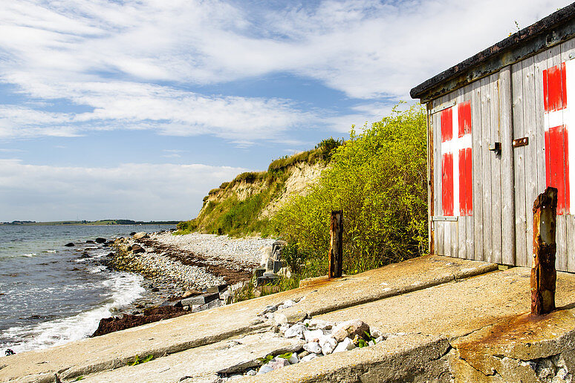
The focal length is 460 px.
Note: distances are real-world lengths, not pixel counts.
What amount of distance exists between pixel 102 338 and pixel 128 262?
1946 cm

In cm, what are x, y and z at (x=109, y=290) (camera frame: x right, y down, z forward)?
(-583, 329, 1552)

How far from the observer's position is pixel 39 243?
163ft

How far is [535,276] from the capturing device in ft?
11.9

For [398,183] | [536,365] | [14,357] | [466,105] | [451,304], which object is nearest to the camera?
[536,365]

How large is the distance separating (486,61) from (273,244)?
8.39m

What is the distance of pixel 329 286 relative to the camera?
21.8 feet

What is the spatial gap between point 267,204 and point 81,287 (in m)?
15.3

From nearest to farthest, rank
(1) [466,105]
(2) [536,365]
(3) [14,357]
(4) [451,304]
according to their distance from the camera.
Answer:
(2) [536,365], (4) [451,304], (3) [14,357], (1) [466,105]

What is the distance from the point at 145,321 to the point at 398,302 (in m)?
5.12

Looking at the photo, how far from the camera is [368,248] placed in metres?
9.35

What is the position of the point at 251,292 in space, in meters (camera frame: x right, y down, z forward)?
(-0.76, 2.19, 9.94)

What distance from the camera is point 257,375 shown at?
3.46 metres

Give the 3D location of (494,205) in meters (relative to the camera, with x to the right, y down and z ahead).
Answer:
(2.81, 0.20, 5.98)

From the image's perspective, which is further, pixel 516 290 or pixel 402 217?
pixel 402 217

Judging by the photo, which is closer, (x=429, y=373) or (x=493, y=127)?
(x=429, y=373)

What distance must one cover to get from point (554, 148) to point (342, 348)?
3.34m

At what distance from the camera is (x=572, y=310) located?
3563 millimetres

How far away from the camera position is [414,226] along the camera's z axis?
842 centimetres

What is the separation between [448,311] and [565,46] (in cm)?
322

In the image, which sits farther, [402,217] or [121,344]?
[402,217]

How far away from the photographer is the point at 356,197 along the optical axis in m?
9.74

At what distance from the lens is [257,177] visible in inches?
1394
